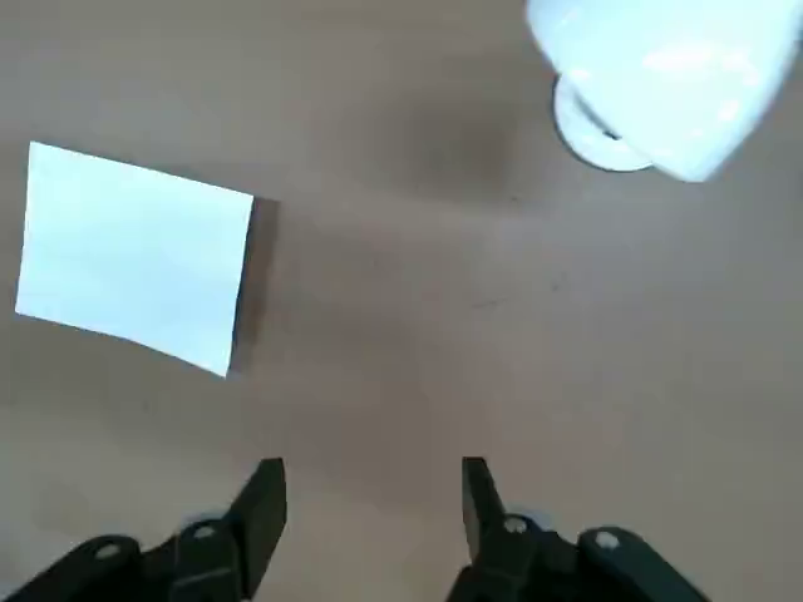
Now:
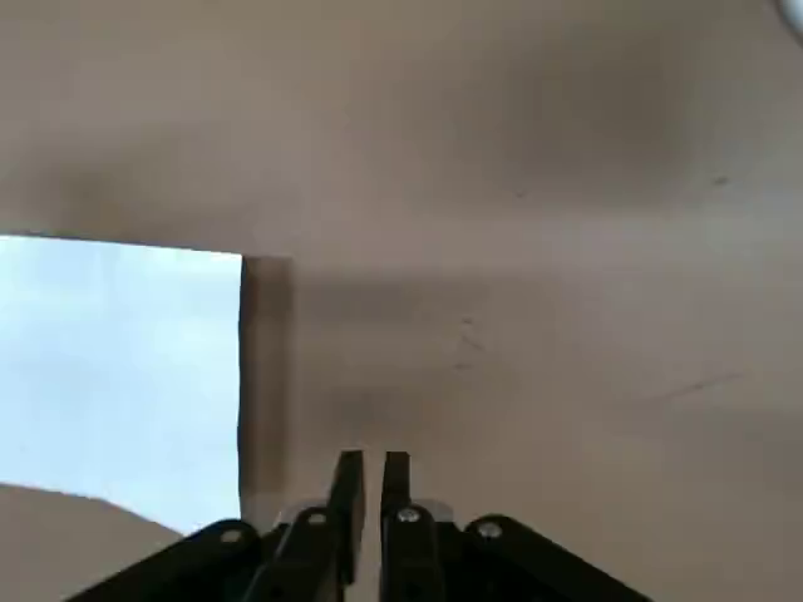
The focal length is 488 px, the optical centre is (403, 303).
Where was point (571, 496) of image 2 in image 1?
[421, 357]
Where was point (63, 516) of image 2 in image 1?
[98, 347]
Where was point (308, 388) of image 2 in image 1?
[281, 282]
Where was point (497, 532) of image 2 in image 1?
on the gripper
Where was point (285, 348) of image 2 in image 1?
[270, 256]
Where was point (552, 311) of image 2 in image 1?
[426, 257]
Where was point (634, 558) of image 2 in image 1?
[447, 392]
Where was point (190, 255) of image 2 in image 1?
[215, 189]
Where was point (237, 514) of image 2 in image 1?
[226, 353]
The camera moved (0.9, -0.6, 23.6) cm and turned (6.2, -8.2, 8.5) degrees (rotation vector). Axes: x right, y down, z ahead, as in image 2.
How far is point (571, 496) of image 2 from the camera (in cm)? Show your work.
In image 1: (421, 357)
Lens distortion: small
Without the rotation = (421, 357) rotated by (-6.2, 8.2, -8.5) degrees = (505, 404)
Parallax in y = 404 - 496 = -92 px
Pixels from centre = 404 - 303 = 101 px
Depth = (focal length × move down - pixels from centre × move ahead) / parallax = (488 × (-0.6) - 101 × 23.6) / (-92) = (-292.8 - 2383.6) / (-92) = -2676.4 / (-92) = 29.1 cm
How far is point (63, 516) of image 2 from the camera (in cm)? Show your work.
In image 1: (98, 347)
Lens distortion: small
Without the rotation = (98, 347) rotated by (-6.2, 8.2, -8.5) degrees = (196, 433)
Parallax in x = 196 - 63 = 133 px
Pixels from centre = 196 - 403 = -207 px
Depth = (focal length × move right - pixels from centre × move ahead) / parallax = (488 × 0.9 - (-207) × 23.6) / 133 = (439.2 - (-4885.2)) / 133 = 5324.4 / 133 = 40.0 cm
